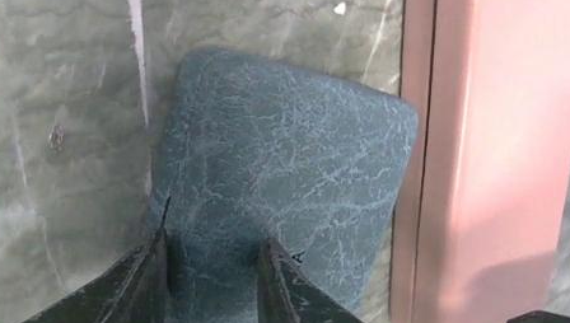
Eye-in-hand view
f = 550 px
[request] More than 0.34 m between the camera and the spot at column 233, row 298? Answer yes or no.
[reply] No
